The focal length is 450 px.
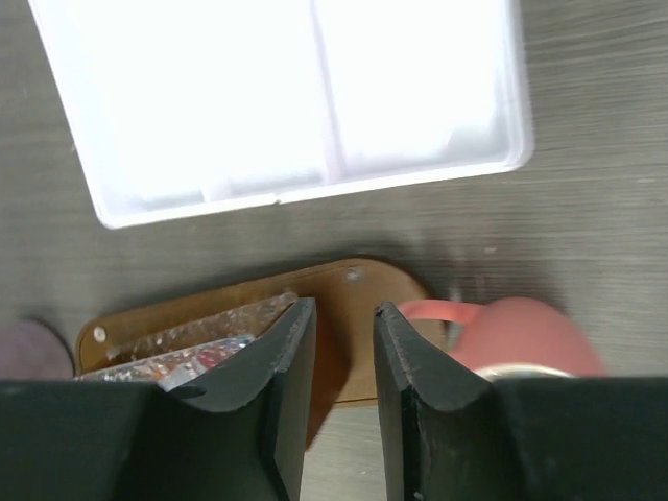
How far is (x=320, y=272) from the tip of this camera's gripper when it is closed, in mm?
133

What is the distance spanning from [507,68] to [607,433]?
0.791 ft

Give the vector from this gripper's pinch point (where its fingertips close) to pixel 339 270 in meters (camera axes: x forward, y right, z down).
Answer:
(0.127, 0.001, -0.007)

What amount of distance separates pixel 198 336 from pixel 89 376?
10.7 centimetres

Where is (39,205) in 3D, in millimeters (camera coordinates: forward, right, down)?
(381, -244, -38)

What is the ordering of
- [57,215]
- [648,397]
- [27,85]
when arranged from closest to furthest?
1. [648,397]
2. [27,85]
3. [57,215]

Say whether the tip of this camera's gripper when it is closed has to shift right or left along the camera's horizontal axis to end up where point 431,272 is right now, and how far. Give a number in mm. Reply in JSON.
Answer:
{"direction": "right", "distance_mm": 60}

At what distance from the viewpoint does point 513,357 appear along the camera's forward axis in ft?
0.605

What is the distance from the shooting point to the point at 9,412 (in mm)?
33

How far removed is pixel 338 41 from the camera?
26.1 cm

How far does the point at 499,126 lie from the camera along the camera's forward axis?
24.5 centimetres

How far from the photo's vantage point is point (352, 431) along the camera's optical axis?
0.341 m

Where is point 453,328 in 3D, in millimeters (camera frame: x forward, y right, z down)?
(285, 77, 50)

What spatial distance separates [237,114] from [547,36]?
18.6 cm

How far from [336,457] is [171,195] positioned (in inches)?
9.32

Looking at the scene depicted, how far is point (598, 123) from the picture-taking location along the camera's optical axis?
232 mm

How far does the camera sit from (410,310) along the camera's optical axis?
0.238 m

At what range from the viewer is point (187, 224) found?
337mm

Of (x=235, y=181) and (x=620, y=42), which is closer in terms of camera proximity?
(x=620, y=42)

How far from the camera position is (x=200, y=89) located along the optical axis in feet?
0.978

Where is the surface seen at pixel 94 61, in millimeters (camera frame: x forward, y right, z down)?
(308, -160, -127)

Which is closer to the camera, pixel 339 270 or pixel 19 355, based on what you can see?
pixel 339 270

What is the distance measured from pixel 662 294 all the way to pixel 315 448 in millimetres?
265

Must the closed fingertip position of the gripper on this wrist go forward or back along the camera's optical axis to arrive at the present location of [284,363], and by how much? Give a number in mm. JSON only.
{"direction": "back", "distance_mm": 58}

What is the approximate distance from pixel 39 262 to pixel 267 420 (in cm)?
41.4

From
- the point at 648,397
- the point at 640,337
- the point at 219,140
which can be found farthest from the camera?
the point at 219,140

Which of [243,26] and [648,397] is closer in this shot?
[648,397]
